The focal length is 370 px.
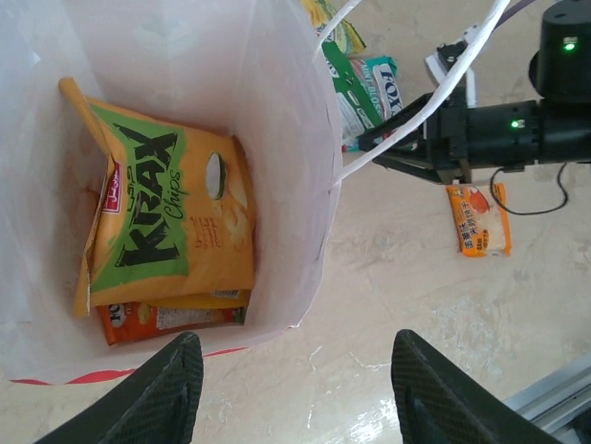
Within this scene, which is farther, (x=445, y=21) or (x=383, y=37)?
(x=445, y=21)

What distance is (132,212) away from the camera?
0.26 m

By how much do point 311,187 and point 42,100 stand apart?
178 mm

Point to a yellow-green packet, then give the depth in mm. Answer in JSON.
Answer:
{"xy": [171, 223], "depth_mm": 284}

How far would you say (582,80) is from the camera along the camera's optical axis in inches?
10.67

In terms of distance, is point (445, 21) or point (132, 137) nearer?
point (132, 137)

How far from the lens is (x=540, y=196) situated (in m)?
0.53

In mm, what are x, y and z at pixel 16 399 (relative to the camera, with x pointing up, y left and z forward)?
(-164, 258, 340)

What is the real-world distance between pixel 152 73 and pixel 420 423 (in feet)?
0.90

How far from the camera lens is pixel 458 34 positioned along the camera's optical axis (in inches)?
22.63

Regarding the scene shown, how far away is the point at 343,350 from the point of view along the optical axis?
419 millimetres

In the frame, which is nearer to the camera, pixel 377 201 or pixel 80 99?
pixel 80 99

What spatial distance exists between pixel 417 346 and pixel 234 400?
1.148ft

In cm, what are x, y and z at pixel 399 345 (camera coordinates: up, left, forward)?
(-3.0, -2.5, 9.0)

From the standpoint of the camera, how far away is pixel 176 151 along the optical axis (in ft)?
0.95

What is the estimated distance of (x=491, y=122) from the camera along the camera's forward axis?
320mm

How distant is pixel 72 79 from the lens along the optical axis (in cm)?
24.3

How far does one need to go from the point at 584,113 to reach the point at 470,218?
210mm
